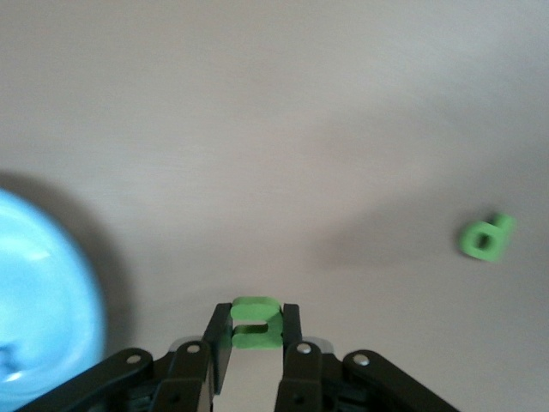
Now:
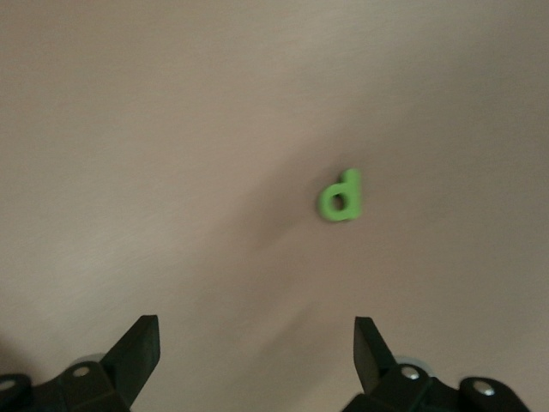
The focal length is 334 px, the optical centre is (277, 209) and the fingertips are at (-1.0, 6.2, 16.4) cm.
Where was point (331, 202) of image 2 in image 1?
[476, 239]
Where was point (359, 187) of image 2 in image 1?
[508, 235]
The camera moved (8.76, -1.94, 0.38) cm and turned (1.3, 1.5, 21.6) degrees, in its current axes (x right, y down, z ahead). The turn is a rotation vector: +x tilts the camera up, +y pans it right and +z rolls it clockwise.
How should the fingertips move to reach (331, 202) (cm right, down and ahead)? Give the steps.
Same point in image 1: (476, 239)
Lens distortion: small
With the camera's turn undone = (476, 239) rotated by (-1.3, -1.5, -21.6) degrees = (463, 173)
Parallax in x = 463 - 331 = 132 px
Pixels from centre = 463 - 277 = 186 px
Depth = (focal length · move right - pixels from centre · move ahead) / parallax = (334 · 8.76 - 186 · 0.38) / 132 = (2925.84 - 70.68) / 132 = 2855.16 / 132 = 21.6 cm
Right of the camera = (x - centre x) · depth / focal length = (331 - 277) · 21.6 / 334 = 3.5 cm
Down from the camera = (y - centre y) · depth / focal length = (202 - 209) · 21.6 / 334 = -0.5 cm
From the fingertips = (right, down, depth) - fingertips = (3.5, -0.5, 21.6) - (-1.0, 6.2, 16.4) = (4.5, -6.7, 5.2) cm
If I closed now, would that point be between the fingertips? no
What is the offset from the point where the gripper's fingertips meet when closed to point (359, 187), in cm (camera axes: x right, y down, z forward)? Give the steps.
Same point in image 1: (508, 235)
Lens distortion: small
With the camera's turn undone = (508, 235) rotated by (-1.3, -1.5, -21.6) degrees = (490, 158)
Parallax in x = 490 - 359 = 131 px
Pixels from centre = 490 - 277 = 213 px
Depth = (focal length · move right - pixels from centre · move ahead) / parallax = (334 · 8.76 - 213 · 0.38) / 131 = (2925.84 - 80.94) / 131 = 2844.9 / 131 = 21.7 cm
Right of the camera = (x - centre x) · depth / focal length = (359 - 277) · 21.7 / 334 = 5.3 cm
Down from the camera = (y - centre y) · depth / focal length = (187 - 209) · 21.7 / 334 = -1.4 cm
From the fingertips = (right, down, depth) - fingertips = (5.3, -1.4, 21.7) - (-1.0, 6.2, 16.4) = (6.3, -7.6, 5.3) cm
If I closed now, would that point be between the fingertips? no
